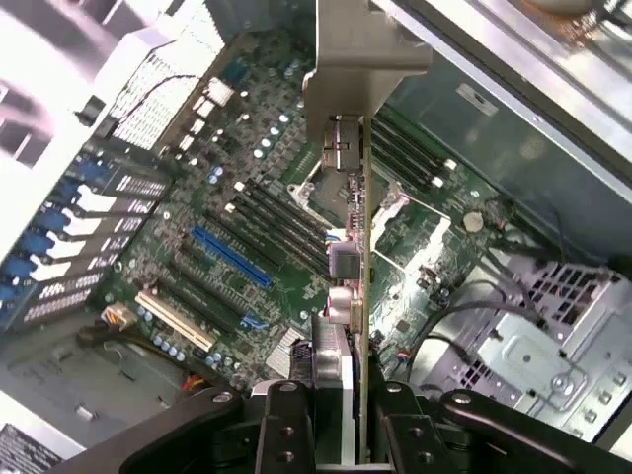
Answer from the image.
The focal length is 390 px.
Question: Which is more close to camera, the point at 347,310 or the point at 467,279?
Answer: point at 347,310

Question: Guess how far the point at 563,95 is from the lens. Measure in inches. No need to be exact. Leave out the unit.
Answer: 16

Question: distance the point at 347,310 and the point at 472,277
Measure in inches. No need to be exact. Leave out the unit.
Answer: 11

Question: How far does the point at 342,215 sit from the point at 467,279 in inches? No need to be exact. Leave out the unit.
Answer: 6

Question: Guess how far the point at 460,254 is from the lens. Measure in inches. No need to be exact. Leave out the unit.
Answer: 15

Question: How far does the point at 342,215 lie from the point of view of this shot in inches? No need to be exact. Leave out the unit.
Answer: 15

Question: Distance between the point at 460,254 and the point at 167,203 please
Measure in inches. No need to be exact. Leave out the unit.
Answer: 11

